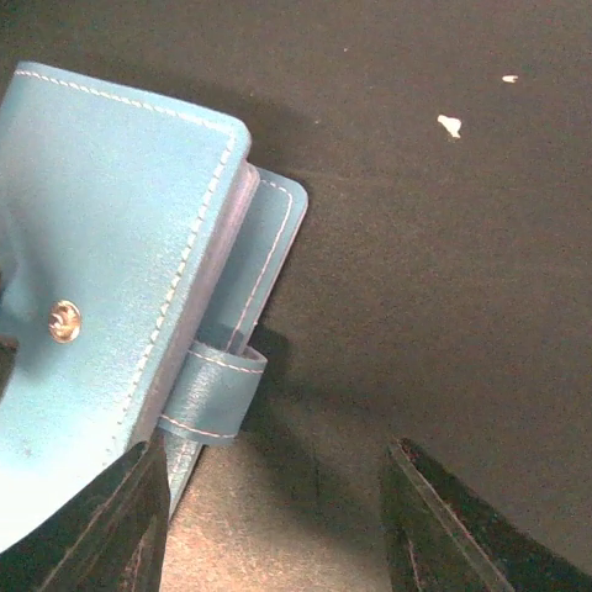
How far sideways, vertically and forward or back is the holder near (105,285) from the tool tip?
Left 3.5 centimeters, up 2.6 centimeters, forward 2.5 centimeters.
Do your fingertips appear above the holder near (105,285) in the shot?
No.
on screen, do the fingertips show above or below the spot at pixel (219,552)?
Above.
